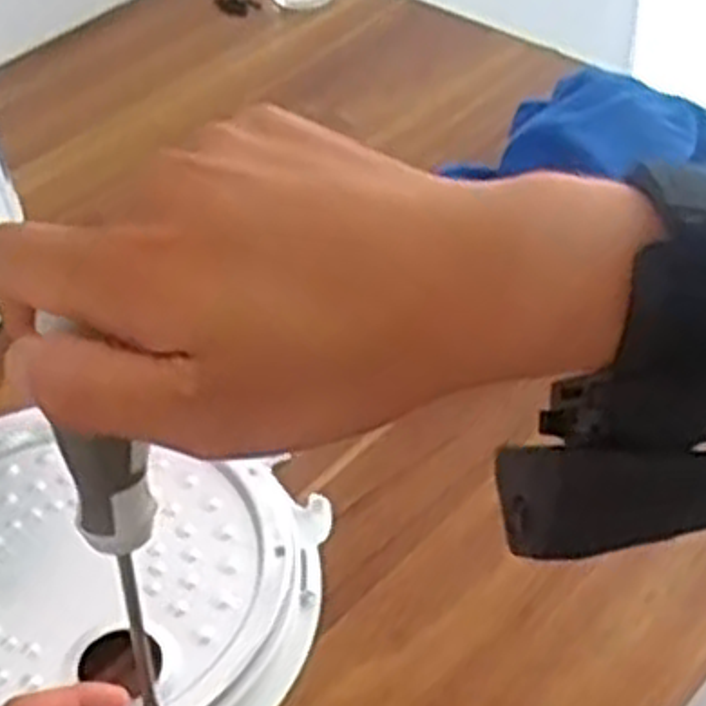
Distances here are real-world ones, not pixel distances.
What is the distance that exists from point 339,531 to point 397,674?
3.02 inches

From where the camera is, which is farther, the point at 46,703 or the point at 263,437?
the point at 46,703

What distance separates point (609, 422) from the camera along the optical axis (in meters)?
0.281

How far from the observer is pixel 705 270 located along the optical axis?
0.829ft

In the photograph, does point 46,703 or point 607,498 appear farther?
point 46,703

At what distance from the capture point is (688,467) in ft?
0.942

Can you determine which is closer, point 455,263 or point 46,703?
point 455,263

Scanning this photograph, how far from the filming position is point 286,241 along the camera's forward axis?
0.867 feet

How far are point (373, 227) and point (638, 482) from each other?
0.305ft

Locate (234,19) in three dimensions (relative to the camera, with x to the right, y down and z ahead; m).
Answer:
(-0.087, -0.244, 0.865)

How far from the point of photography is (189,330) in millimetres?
258

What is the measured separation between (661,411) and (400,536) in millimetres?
215

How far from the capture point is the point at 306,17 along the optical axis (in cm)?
86.6

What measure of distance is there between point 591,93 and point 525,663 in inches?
13.11

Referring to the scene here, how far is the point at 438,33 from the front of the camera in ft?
2.736

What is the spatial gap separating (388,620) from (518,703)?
0.063 metres

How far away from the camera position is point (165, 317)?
25.9cm

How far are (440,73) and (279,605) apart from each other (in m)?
0.473

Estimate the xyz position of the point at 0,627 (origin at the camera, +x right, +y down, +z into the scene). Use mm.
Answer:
(-142, 110, 449)

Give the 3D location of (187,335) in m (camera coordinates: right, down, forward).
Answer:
(-0.037, -0.004, 0.258)

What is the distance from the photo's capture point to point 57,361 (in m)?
0.262
